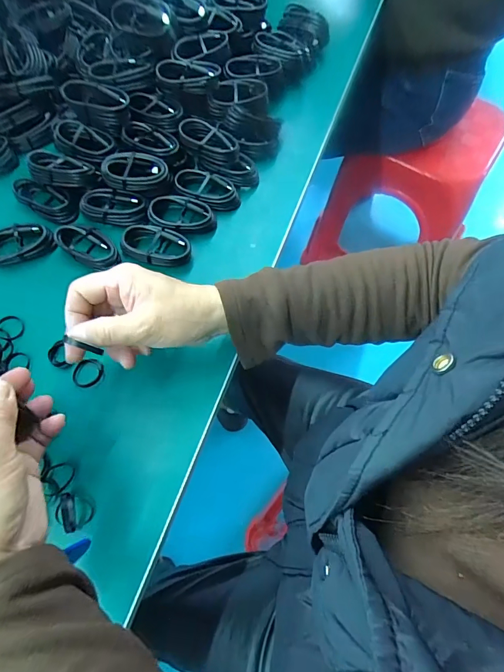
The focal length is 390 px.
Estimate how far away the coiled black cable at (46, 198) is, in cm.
43.5
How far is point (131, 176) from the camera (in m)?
0.413
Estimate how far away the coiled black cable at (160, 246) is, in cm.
40.8
